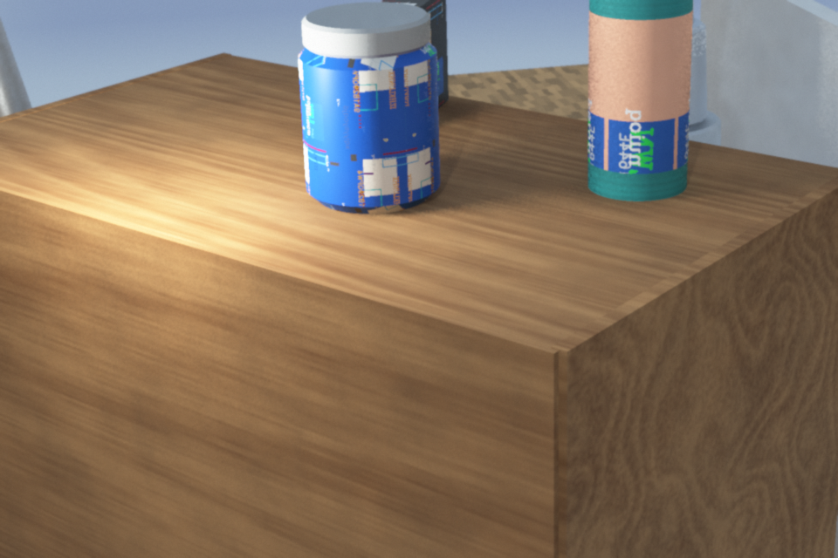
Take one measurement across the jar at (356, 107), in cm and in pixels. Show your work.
True size ≈ 6.9 cm
Opposite edges: (302, 109), (438, 105)
Apparent size = √((438 − 302)² + (109 − 105)²) = 136 px
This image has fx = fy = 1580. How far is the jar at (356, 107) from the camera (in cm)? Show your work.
Distance from the camera = focal length × true size / apparent size = 1580 × 6.9 / 136 = 80.2 cm
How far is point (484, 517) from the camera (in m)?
0.71
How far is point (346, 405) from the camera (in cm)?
74.6
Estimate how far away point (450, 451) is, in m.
0.71
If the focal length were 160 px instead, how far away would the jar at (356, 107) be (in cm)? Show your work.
Distance from the camera = focal length × true size / apparent size = 160 × 6.9 / 136 = 8.1 cm
